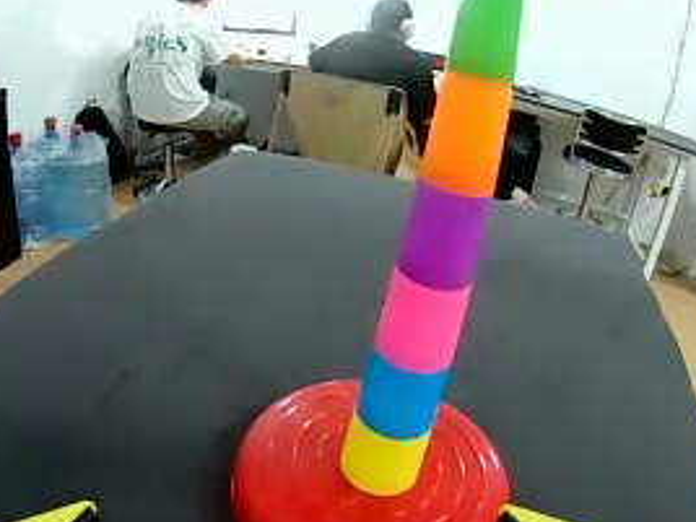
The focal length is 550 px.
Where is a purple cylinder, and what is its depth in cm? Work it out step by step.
Location: (445, 222)
Edge pixels: (405, 229), (481, 247)
Span in pixels = √((481 − 405)² + (247 − 229)²) = 78 px
Actual span ≈ 3.3 cm
Depth = focal length × actual span ÷ span in pixels = 550 × 3.3 ÷ 78 = 23.3 cm
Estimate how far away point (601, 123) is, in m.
2.005
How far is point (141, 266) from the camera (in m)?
0.550
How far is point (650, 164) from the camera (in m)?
2.369
